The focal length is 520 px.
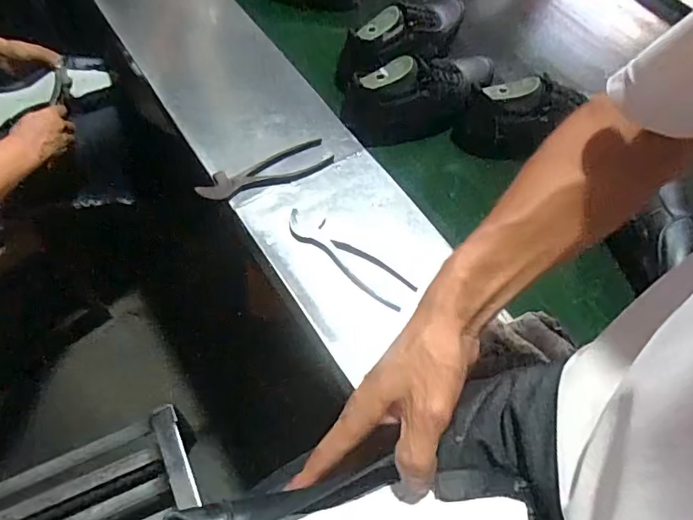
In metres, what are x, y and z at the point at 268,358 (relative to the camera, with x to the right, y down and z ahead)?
(-0.215, 0.269, 1.414)

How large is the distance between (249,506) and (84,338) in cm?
110.5

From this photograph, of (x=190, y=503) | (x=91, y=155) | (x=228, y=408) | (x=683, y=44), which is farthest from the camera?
(x=228, y=408)

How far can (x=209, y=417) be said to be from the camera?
4.260 ft

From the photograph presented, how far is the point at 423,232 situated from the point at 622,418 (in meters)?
0.421

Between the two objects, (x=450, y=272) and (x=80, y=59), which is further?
(x=80, y=59)

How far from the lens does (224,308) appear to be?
1382 millimetres

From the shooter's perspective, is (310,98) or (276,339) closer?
(310,98)

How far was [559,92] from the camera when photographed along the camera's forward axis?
0.794 metres

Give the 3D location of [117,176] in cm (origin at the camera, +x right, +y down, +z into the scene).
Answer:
(-49.2, -17.8, 109.4)

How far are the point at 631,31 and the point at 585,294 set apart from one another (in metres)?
0.727

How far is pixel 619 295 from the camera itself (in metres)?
0.713

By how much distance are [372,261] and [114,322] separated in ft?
2.945

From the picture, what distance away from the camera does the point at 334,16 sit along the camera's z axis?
1088 millimetres

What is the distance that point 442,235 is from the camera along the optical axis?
703 mm

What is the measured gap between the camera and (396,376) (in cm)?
35.2

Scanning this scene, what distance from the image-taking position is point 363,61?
0.841 meters

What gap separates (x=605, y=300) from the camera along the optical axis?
718mm

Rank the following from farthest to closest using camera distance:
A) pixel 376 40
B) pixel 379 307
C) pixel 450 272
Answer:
pixel 376 40 > pixel 379 307 > pixel 450 272

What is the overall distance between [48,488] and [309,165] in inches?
29.98

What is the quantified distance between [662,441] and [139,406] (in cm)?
120.3

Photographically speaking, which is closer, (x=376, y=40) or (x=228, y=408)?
(x=376, y=40)

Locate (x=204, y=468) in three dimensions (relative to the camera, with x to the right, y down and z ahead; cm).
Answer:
(-33.6, 49.1, 120.7)
